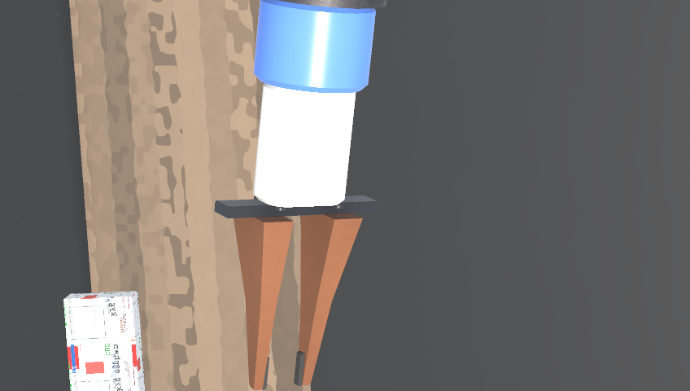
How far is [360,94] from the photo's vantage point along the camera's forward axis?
3.321 ft

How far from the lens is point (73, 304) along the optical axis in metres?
2.365

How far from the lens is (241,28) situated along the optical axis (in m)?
4.080

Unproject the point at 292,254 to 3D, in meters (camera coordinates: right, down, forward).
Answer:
(-0.120, 0.134, 4.082)

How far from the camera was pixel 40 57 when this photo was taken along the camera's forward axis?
4.344 meters

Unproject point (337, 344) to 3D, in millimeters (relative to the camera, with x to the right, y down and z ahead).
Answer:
(-5, 87, 1045)

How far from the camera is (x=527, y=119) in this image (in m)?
0.961

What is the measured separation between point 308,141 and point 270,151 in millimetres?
19

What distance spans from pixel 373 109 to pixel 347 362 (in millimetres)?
150

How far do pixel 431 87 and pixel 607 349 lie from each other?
0.172 m

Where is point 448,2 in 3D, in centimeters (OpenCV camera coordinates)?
(5.6, -10.5, 97.5)

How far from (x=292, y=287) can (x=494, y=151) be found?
313.8 centimetres

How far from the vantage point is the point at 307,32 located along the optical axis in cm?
85.5

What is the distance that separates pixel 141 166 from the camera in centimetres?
434.0

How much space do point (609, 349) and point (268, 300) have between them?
0.192 metres

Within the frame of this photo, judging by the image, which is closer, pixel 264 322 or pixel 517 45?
pixel 264 322

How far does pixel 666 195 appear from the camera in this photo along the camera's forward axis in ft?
3.038

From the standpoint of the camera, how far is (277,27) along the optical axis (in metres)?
0.861

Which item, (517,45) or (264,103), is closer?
(264,103)

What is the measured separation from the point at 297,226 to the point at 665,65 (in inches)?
124.39
